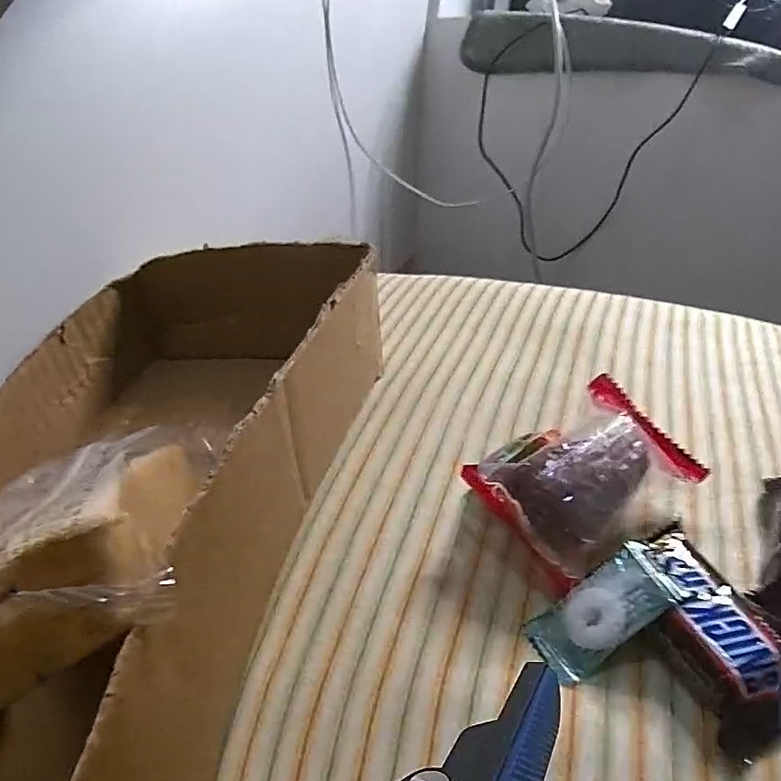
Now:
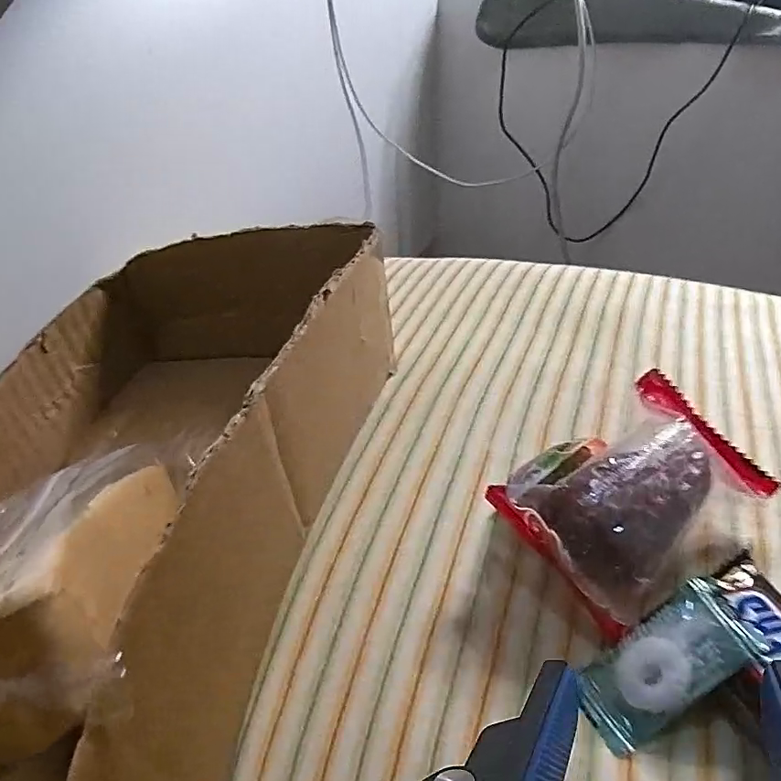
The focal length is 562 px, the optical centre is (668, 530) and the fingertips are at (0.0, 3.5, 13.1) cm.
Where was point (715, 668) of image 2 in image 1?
[644, 612]
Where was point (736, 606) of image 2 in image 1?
[664, 563]
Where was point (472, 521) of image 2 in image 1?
[448, 500]
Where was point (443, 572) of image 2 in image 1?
[423, 540]
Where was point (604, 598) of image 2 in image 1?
[555, 556]
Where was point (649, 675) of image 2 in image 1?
[591, 618]
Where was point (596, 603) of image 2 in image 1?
[549, 560]
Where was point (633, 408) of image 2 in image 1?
[587, 408]
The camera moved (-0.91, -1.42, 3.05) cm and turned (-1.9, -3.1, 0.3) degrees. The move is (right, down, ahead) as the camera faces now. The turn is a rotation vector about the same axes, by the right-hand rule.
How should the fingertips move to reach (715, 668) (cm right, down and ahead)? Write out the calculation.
In image 1: (644, 612)
Lens distortion: small
With the camera's turn undone = (644, 612) rotated by (1.9, 3.1, -0.3) degrees = (675, 593)
Disparity in y = 593 - 668 = -75 px
Pixels from centre = 593 - 530 = 63 px
Depth = (focal length * move down - pixels from centre * move ahead) / disparity = (562 * (-1.42) - 63 * 3.05) / (-75) = (-798.04 - 192.15) / (-75) = -990.19 / (-75) = 13.2 cm
Right of the camera = (x - centre x) * depth / focal length = (715 - 668) * 13.2 / 562 = 1.1 cm
Down from the camera = (y - centre y) * depth / focal length = (668 - 530) * 13.2 / 562 = 3.2 cm
Offset = (right, down, depth) - fingertips = (1.1, 3.2, 13.2) - (0.0, 3.5, 13.1) = (1.1, -0.3, 0.1) cm
Between the fingers? yes
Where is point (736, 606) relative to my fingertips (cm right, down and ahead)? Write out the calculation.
In image 1: (664, 563)
Lens distortion: small
With the camera's turn undone = (664, 563) rotated by (1.9, 3.1, -0.3) degrees = (695, 544)
Disparity in y = 544 - 606 = -62 px
Pixels from centre = 544 - 530 = 14 px
Depth = (focal length * move down - pixels from centre * move ahead) / disparity = (562 * (-1.42) - 14 * 3.05) / (-62) = (-798.04 - 42.7) / (-62) = -840.74 / (-62) = 13.6 cm
Right of the camera = (x - centre x) * depth / focal length = (736 - 668) * 13.6 / 562 = 1.6 cm
Down from the camera = (y - centre y) * depth / focal length = (606 - 530) * 13.6 / 562 = 1.8 cm
Offset = (right, down, depth) - fingertips = (1.6, 1.8, 13.6) - (0.0, 3.5, 13.1) = (1.6, -1.7, 0.5) cm
Between the fingers? maybe
